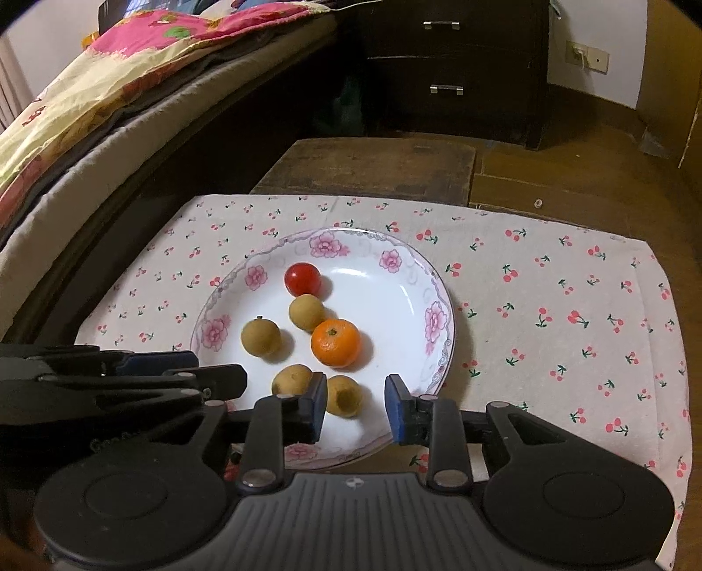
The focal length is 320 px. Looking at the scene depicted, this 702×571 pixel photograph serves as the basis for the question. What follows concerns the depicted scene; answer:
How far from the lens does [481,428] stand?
85 mm

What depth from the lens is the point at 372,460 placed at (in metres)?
0.188

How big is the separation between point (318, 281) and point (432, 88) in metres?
0.811

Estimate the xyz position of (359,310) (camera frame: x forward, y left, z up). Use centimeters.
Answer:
(24.6, -0.5, -0.4)

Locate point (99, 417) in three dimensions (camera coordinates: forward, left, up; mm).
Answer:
(67, 70, -31)

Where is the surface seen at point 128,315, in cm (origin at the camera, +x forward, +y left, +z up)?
(29.8, 24.6, -1.1)

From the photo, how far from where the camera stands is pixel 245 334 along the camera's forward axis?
0.224m

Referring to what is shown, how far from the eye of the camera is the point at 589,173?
70.5 cm

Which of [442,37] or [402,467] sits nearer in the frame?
[402,467]

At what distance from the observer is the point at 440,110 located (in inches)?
31.70

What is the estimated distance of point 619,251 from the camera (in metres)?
0.228

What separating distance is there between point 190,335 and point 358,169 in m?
0.279

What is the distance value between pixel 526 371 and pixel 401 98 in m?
0.897

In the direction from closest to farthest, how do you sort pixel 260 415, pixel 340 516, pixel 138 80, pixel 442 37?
pixel 340 516 → pixel 260 415 → pixel 138 80 → pixel 442 37

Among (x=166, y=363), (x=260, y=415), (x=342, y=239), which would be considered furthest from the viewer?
(x=342, y=239)

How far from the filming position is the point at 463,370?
0.695 feet

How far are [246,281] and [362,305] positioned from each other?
0.099 metres

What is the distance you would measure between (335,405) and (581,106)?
1.356m

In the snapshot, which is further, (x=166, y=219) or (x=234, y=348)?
(x=166, y=219)

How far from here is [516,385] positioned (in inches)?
7.70

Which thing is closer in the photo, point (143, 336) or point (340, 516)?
point (340, 516)

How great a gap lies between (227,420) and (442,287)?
164mm

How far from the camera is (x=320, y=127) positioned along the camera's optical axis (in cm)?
74.2
